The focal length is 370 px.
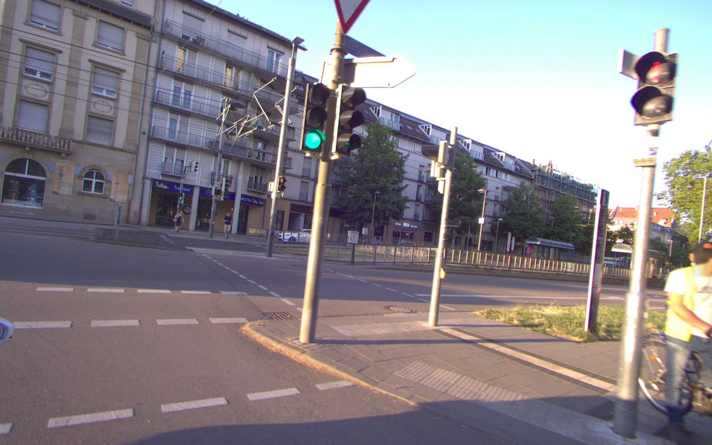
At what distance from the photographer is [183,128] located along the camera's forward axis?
3152 centimetres

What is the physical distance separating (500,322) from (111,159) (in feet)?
103

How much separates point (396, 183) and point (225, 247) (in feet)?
86.5

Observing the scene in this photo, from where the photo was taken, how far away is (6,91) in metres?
25.0

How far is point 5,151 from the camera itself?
991 inches

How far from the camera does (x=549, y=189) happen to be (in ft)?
230

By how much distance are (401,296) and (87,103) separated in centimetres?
2995

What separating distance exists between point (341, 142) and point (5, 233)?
14.9 m

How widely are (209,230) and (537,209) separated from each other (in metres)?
59.4

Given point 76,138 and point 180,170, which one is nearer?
point 76,138

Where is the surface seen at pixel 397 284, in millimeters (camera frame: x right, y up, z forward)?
(1359, -1696, 12382)

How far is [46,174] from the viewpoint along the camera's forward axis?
2645 centimetres

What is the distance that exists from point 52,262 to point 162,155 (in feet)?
84.0

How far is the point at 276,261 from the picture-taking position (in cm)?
1458

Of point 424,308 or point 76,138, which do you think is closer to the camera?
point 424,308

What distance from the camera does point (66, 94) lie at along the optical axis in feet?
88.0

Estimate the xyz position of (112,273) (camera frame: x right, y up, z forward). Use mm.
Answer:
(-5237, -843, 7801)

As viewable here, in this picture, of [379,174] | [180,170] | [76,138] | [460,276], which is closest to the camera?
[460,276]

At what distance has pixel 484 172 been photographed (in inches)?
1994

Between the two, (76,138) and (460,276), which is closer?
(460,276)

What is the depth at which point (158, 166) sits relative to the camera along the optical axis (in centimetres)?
3065

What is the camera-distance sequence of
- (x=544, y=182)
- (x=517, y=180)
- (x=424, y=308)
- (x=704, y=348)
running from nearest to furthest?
1. (x=704, y=348)
2. (x=424, y=308)
3. (x=517, y=180)
4. (x=544, y=182)

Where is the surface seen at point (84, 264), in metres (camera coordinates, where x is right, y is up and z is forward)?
(-6.28, -0.70, 8.42)
